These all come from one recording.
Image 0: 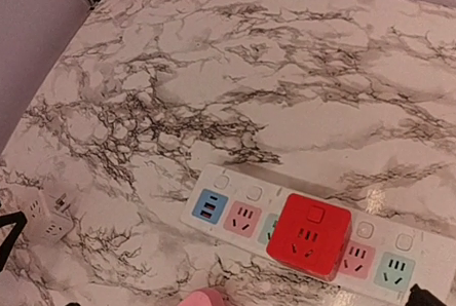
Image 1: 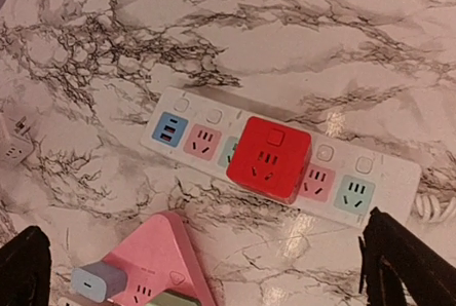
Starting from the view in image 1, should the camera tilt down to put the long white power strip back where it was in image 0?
No.
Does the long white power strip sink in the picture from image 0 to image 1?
No.
